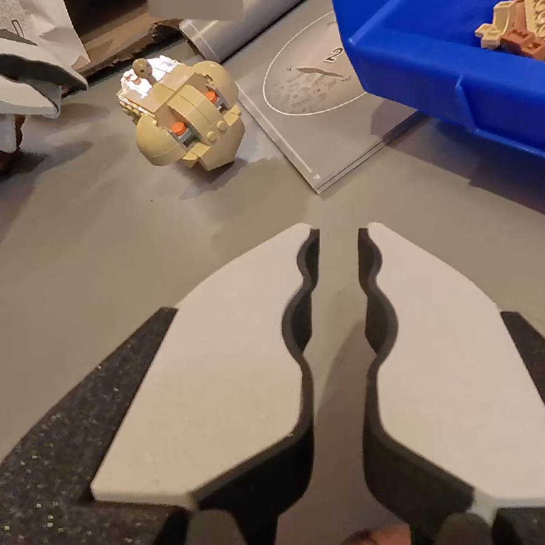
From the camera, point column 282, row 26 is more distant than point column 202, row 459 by 29 centimetres.
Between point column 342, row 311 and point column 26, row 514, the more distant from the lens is point column 342, row 311.
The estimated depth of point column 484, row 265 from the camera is 17 centimetres.
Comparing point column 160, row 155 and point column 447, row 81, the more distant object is point column 160, row 155.
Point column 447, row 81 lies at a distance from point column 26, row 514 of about 17 centimetres.
